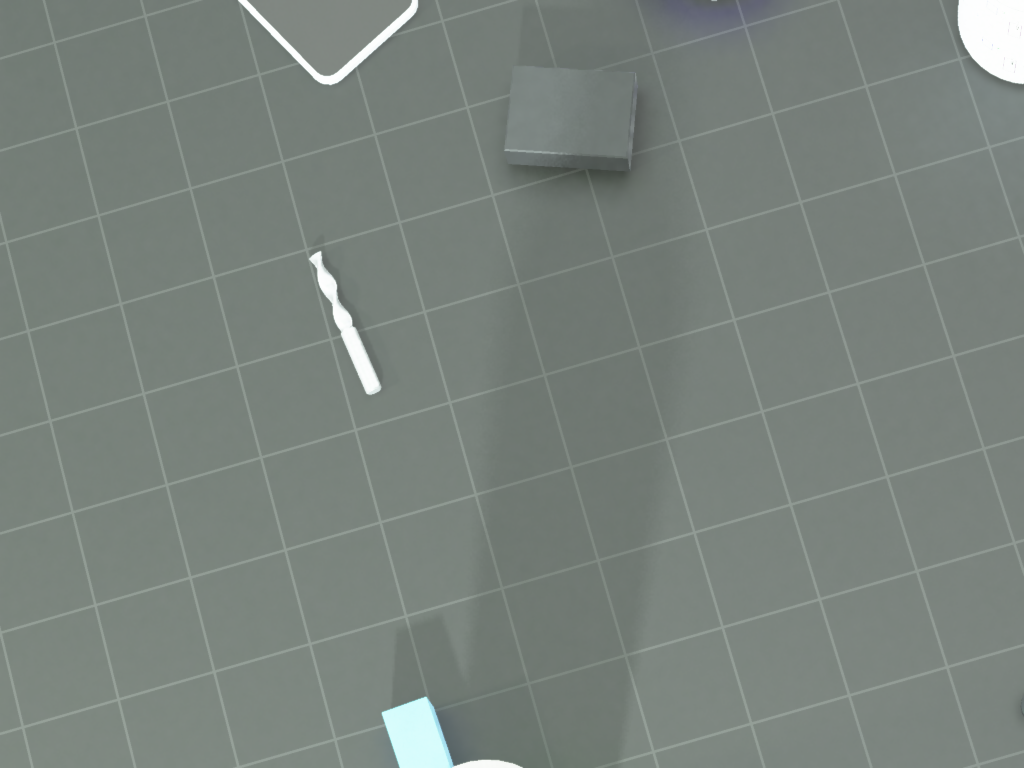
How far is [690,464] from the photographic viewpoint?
170.4 cm

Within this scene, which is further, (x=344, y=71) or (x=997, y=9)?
(x=344, y=71)

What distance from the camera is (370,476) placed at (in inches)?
67.63

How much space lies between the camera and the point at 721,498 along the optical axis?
5.571ft

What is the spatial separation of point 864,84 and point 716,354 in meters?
0.16

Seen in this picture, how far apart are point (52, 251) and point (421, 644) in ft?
0.95

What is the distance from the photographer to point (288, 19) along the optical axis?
1776 millimetres

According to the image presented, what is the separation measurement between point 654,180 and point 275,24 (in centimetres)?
21.9

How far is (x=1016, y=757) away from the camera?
5.419 ft

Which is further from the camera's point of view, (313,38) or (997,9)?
(313,38)

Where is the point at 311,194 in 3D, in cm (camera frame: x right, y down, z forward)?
(-10.5, -9.9, 175.9)

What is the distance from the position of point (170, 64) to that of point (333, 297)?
0.16 meters

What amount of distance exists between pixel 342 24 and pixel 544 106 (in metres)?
0.12

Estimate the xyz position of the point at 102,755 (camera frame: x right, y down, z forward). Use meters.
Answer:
(-0.207, 0.188, 1.694)

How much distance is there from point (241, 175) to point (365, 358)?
124 millimetres

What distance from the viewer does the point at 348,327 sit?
1.73 m

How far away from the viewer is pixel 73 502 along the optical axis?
172.9 centimetres

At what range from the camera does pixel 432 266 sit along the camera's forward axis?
1.74m

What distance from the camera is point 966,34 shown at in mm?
1725

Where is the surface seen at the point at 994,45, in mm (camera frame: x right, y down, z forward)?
(244, -171, 1697)
